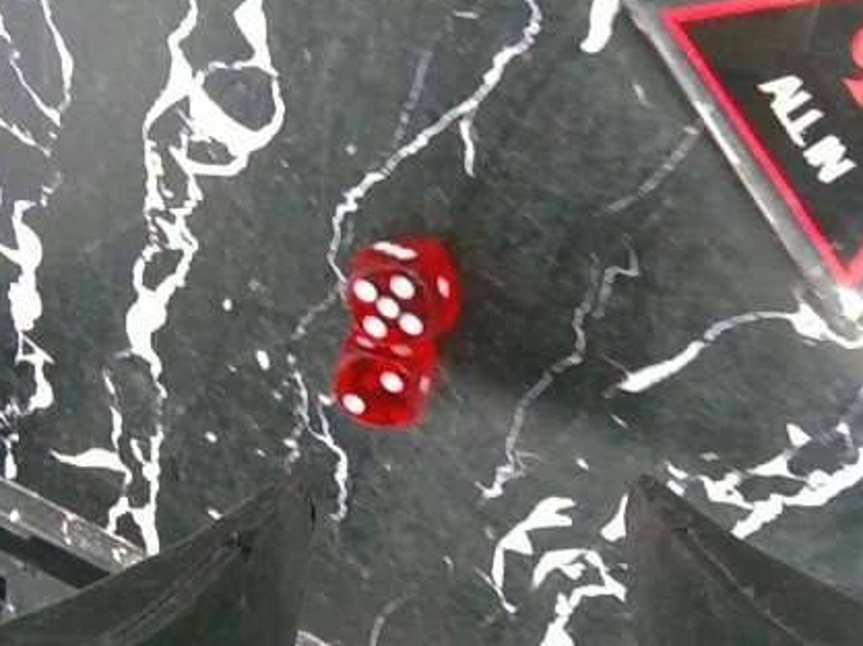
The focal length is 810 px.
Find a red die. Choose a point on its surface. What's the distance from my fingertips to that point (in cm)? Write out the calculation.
Where the fingertips would meet: at (465, 497), depth ≈ 14.9 cm
Red die: at (401, 279), depth ≈ 15.5 cm
Forward = object depth − fingertip depth = 15.5 − 14.9 = 0.6 cm
Right of the fingertips ≈ -1.2 cm
Down from the fingertips ≈ -4.1 cm
Total distance = √(forward² + right² + down²) = √(0.6² + (-1.2)² + (-4.1)²) = 4.3 cm
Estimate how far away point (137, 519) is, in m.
0.229
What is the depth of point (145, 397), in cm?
20.7
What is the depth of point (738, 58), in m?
0.133
